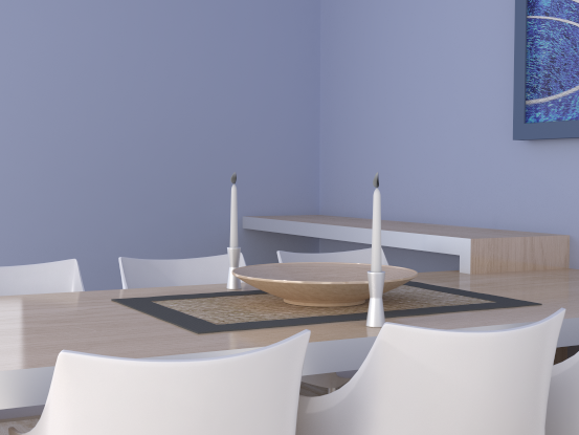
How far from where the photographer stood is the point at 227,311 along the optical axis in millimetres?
2290

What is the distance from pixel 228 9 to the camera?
4.72 meters

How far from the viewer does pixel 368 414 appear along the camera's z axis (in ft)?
5.72

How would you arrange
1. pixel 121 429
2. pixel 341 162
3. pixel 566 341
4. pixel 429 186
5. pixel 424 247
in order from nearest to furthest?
pixel 121 429 → pixel 566 341 → pixel 424 247 → pixel 429 186 → pixel 341 162

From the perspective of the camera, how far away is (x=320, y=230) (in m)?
4.10

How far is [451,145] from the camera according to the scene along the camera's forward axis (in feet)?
13.2

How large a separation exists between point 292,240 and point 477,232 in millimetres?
1552

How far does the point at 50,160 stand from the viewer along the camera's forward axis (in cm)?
432

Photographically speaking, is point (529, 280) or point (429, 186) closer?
point (529, 280)

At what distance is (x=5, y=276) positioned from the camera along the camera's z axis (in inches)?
112

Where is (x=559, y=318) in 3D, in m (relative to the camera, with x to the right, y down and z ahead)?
(0.54, 0.20, 1.86)

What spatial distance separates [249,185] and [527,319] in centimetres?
275

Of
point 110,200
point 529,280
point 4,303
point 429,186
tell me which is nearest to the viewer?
point 4,303

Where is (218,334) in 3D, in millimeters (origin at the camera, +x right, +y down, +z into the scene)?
(-152, 250, 1974)

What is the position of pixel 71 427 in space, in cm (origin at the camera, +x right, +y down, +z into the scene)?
(-34, 32, 143)

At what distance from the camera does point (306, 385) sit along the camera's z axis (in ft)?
15.3

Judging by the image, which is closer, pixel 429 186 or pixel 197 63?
pixel 429 186

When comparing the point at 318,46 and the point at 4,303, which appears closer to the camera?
the point at 4,303

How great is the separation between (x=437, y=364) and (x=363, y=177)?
2965 millimetres

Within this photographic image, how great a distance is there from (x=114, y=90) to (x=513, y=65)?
1.89 metres

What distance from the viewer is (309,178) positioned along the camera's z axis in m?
4.99

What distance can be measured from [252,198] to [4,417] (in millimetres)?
2491

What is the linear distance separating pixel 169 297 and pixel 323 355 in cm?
75
